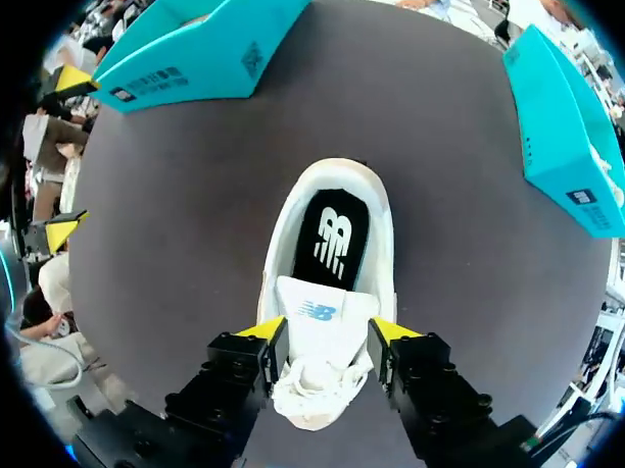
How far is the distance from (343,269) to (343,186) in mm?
87

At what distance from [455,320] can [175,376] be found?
450 mm

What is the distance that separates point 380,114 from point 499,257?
0.24m

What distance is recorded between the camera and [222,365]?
0.234 ft

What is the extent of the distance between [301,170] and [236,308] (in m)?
0.18

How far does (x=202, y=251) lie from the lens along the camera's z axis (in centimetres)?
24.6

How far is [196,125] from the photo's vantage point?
25.0 cm

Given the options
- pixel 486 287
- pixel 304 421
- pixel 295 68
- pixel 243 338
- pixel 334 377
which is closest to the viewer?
pixel 243 338

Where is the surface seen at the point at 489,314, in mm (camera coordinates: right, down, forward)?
(238, 109, 202)

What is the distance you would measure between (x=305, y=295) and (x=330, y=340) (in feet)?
0.11

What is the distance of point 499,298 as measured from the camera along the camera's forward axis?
20.1 cm

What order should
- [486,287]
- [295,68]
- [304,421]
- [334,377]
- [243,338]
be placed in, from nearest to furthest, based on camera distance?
[243,338], [334,377], [304,421], [486,287], [295,68]

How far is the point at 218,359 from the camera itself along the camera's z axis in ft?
0.24

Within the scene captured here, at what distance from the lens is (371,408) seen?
22.0 cm

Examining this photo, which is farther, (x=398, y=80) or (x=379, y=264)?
(x=398, y=80)

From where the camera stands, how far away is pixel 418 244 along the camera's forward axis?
8.54 inches

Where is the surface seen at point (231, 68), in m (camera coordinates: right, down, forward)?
(-0.098, -0.190, 0.181)

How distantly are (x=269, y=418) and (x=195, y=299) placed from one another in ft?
0.71

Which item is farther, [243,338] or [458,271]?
[458,271]

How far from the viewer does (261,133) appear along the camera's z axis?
0.24m

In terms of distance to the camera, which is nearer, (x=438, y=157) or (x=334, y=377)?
(x=334, y=377)

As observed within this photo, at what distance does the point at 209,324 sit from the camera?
0.805 ft

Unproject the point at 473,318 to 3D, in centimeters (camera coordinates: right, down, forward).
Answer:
(20.7, 11.0, 20.6)
